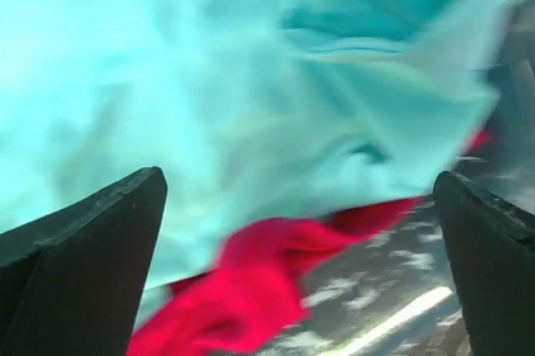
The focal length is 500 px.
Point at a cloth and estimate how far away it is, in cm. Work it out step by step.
Location: (193, 323)
Edge pixels: (217, 264), (281, 328)
Size in pixels = sqrt((281 - 217)**2 + (328 - 264)**2) = 91 px
Real size ~ 3.9 cm
Distance from the camera = focal length * real size / size in pixels = 500 * 3.9 / 91 = 21.4 cm
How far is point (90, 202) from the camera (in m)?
0.113
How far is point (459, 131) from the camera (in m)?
0.201
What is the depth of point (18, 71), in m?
0.208
